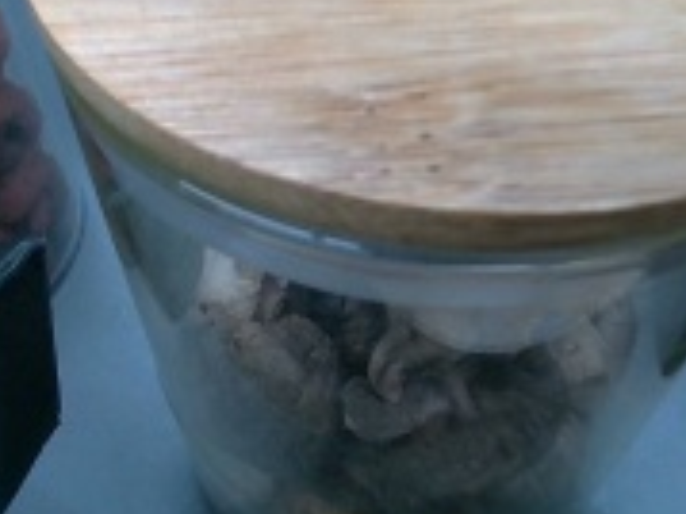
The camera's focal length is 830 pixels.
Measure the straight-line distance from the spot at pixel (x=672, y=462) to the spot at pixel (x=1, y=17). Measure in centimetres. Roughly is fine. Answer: 12 cm
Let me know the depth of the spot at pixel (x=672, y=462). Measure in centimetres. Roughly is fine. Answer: 13 cm
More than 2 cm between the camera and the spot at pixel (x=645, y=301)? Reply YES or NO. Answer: YES
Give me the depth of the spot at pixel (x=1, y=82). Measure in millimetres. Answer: 120 mm
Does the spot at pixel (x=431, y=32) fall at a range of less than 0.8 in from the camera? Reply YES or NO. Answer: NO
